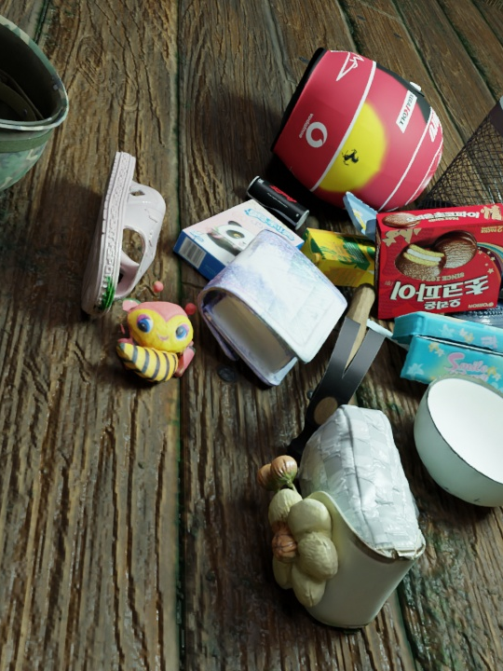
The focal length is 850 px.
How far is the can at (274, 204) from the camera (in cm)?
111.5
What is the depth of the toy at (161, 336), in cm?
80.0
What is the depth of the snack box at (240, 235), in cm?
100.0
